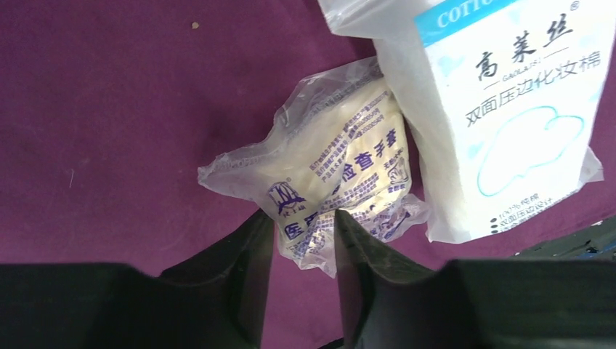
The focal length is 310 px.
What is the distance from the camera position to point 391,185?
150 mm

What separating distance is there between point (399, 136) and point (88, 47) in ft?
0.43

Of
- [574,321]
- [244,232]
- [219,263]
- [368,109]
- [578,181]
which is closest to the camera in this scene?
[574,321]

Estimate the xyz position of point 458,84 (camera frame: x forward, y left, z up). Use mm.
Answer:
(107, -52, 32)

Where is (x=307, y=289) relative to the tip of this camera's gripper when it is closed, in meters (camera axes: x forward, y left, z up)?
(0.084, -0.002, -0.067)

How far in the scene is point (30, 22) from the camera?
111mm

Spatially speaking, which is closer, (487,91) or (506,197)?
(487,91)

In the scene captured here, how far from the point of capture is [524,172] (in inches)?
5.43

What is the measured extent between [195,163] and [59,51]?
68 mm

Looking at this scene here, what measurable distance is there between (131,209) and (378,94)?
13.9 cm

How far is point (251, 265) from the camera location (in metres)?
0.09

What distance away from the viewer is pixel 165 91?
133mm

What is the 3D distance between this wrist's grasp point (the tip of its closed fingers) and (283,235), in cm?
1.5

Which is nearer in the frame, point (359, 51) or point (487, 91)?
point (487, 91)

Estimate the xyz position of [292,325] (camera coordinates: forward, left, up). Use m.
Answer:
(0.260, 0.013, -0.124)

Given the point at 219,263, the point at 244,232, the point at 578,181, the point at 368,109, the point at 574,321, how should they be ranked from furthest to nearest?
the point at 578,181, the point at 368,109, the point at 244,232, the point at 219,263, the point at 574,321

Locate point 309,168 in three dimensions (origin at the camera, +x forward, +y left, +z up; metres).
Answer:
(0.133, -0.001, 0.004)

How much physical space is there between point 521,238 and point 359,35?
228 millimetres

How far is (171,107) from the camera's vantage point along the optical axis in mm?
137

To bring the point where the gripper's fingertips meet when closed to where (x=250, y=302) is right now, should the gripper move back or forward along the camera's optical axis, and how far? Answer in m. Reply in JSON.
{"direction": "back", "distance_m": 0.056}

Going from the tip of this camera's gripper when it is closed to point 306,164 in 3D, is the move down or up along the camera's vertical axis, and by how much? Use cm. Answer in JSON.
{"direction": "up", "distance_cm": 2.3}

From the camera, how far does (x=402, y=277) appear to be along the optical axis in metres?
0.07

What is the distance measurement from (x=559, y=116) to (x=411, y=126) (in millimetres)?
57

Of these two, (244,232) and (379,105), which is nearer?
(244,232)

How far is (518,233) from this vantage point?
242 mm

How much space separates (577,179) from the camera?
148mm

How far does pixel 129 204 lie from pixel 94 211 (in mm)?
19
